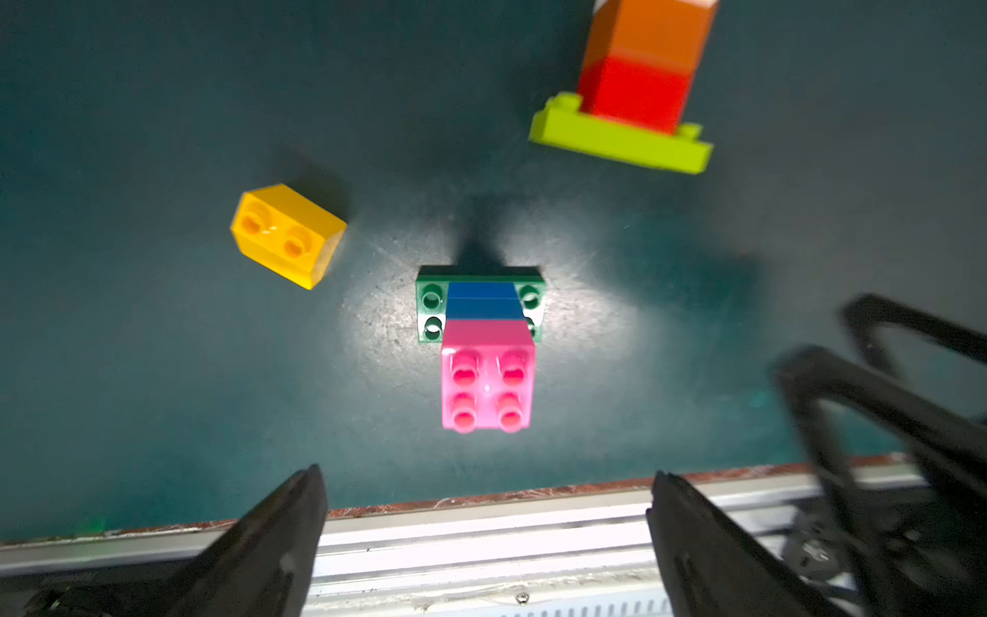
(1) To keep the orange brick @ (656,33) from colliding with the pink brick @ (488,350), which sideways direction in the image should it not be moved, right or left?
Solution: left
(2) To give the green brick @ (430,284) more sideways clearance from the orange brick @ (656,33), which way should the green brick @ (430,284) be slid in the image, left or right?
Solution: left
(3) Which side of the yellow brick @ (286,232) needs a block so the pink brick @ (488,350) can't slide sideways into it, right or left, from the camera's view?
Solution: right
